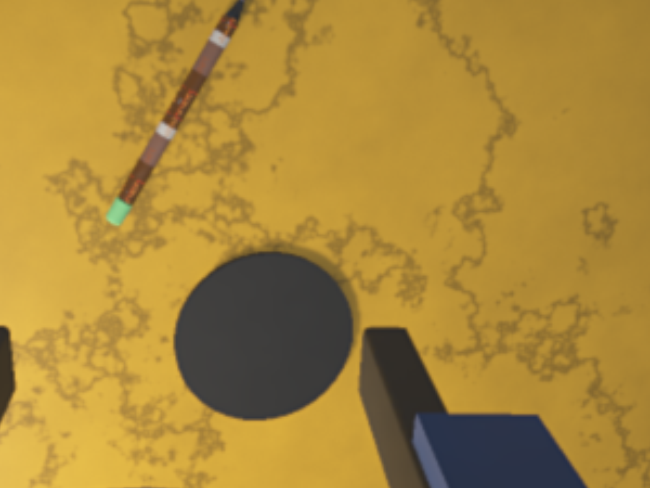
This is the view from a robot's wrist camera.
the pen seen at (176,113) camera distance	350 mm
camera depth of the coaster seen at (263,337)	409 mm
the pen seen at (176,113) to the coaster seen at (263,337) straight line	134 mm
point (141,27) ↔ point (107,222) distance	99 mm
